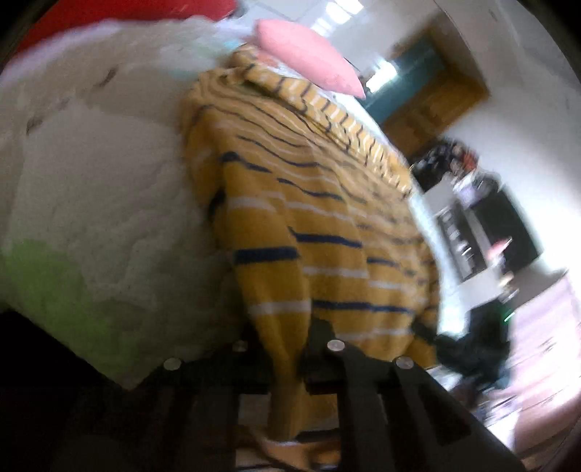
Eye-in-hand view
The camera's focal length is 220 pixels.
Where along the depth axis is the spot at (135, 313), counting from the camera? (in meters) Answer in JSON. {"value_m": 0.08}
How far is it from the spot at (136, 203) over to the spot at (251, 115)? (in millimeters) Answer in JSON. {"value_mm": 144}
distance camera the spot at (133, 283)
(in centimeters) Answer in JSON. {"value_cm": 8}
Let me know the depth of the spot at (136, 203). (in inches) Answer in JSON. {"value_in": 3}
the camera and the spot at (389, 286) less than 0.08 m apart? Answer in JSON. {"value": false}
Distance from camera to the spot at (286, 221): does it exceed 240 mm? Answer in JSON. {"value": false}
